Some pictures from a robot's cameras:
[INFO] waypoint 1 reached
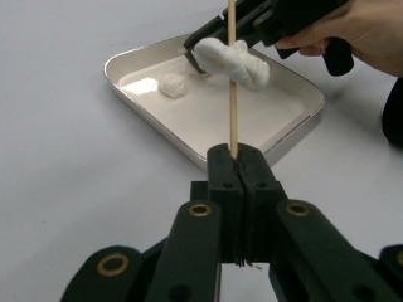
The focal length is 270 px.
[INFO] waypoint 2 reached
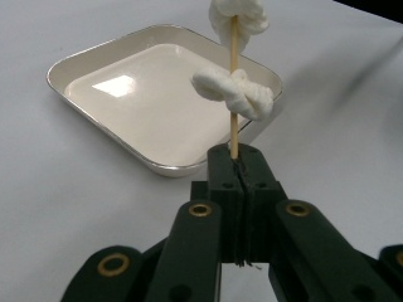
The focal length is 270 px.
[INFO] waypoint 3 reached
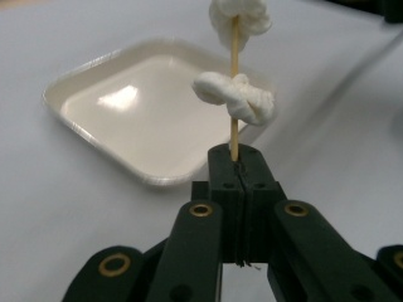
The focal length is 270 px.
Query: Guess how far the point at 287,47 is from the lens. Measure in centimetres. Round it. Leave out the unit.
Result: 34
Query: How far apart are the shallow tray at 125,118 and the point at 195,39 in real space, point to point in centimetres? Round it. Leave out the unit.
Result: 17
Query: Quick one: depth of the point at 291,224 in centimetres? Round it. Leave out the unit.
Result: 7
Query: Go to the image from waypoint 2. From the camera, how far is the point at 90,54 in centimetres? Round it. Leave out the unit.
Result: 23
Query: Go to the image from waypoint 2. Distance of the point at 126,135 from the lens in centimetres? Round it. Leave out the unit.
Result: 20
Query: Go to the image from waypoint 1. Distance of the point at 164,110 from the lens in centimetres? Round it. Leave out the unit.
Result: 22
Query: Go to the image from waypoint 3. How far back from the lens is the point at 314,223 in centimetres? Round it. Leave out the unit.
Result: 7
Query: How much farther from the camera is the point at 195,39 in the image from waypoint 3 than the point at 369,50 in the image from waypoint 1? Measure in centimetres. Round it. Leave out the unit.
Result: 13
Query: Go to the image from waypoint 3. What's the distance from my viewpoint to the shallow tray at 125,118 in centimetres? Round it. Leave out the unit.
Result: 22
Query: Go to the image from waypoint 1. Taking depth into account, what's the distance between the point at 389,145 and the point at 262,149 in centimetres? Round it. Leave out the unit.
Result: 12
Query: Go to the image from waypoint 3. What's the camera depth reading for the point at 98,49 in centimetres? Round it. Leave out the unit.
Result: 30
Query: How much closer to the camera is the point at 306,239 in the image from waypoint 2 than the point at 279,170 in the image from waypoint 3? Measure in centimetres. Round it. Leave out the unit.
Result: 14
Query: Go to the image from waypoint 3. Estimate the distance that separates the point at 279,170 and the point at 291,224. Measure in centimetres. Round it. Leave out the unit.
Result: 14
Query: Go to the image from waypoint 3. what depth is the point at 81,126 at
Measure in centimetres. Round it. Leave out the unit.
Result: 21
